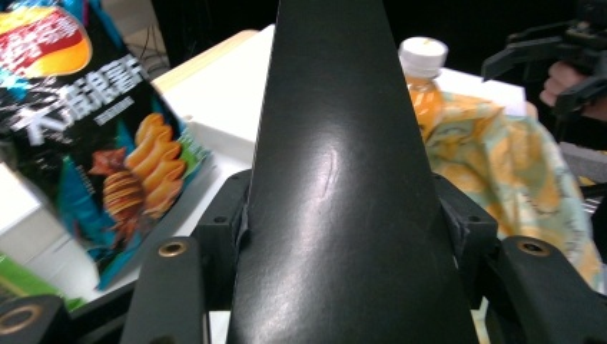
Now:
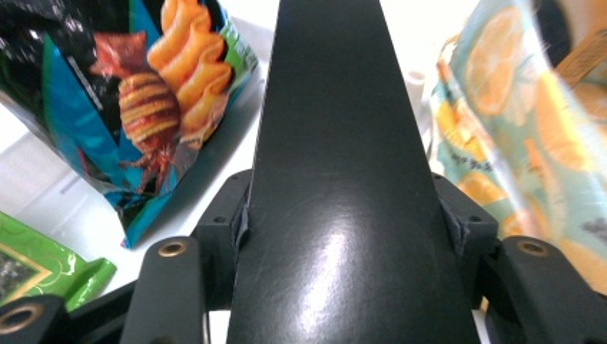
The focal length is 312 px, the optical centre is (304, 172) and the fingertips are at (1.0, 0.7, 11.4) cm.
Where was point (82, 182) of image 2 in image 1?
[70, 244]
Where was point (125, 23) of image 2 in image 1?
[113, 143]
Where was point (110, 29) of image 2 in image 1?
[104, 147]
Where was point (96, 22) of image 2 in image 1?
[96, 144]
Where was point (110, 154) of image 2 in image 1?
[95, 222]
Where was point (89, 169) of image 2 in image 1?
[80, 232]
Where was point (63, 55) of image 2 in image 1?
[75, 164]
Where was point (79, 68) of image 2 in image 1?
[84, 171]
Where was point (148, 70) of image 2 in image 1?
[125, 169]
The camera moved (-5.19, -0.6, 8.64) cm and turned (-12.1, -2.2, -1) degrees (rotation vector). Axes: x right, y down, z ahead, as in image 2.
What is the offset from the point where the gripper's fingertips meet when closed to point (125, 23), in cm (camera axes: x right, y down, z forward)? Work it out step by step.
Match in image 1: (113, 143)
Lens distortion: small
With the camera's turn undone = (113, 143) rotated by (12.1, 2.2, 1) degrees = (122, 72)
Shift in y = 72 − 23 = 49 px
Pixels from centre = 72 − 172 = -100 px
Depth = (focal length × move down − pixels from centre × move ahead) / shift = (312 × (-0.6) − (-100) × 8.64) / 49 = (-187.2 − (-864)) / 49 = 676.8 / 49 = 13.8 cm
Right of the camera = (x − centre x) × depth / focal length = (125 − 304) × 13.8 / 312 = -7.9 cm
Down from the camera = (y − centre y) × depth / focal length = (23 − 172) × 13.8 / 312 = -6.6 cm
Offset = (right, down, depth) − fingertips = (-7.9, -6.6, 13.8) − (1.0, 0.7, 11.4) = (-8.9, -7.3, 2.4) cm
Between the fingers? no
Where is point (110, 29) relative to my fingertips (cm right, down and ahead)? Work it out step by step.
Match in image 1: (104, 147)
Lens distortion: small
With the camera's turn undone = (104, 147) rotated by (12.1, 2.2, 1) degrees = (114, 76)
Shift in y = 76 − 29 = 47 px
Pixels from centre = 76 − 172 = -96 px
Depth = (focal length × move down − pixels from centre × move ahead) / shift = (312 × (-0.6) − (-96) × 8.64) / 47 = (-187.2 − (-829.44)) / 47 = 642.24 / 47 = 13.7 cm
Right of the camera = (x − centre x) × depth / focal length = (110 − 304) × 13.7 / 312 = -8.5 cm
Down from the camera = (y − centre y) × depth / focal length = (29 − 172) × 13.7 / 312 = -6.3 cm
Offset = (right, down, depth) − fingertips = (-8.5, -6.3, 13.7) − (1.0, 0.7, 11.4) = (-9.5, -7.0, 2.3) cm
Between the fingers? no
